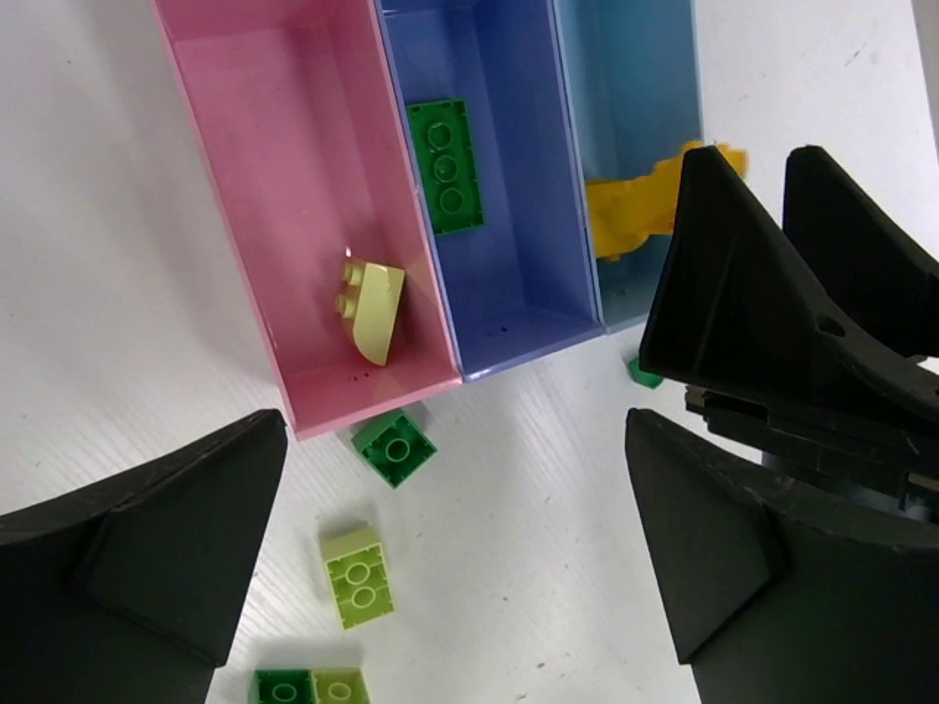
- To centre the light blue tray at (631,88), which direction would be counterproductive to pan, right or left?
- left
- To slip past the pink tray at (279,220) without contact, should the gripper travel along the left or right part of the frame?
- right
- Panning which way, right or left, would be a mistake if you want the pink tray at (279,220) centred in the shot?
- right
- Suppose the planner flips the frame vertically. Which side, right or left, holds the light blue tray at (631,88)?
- right
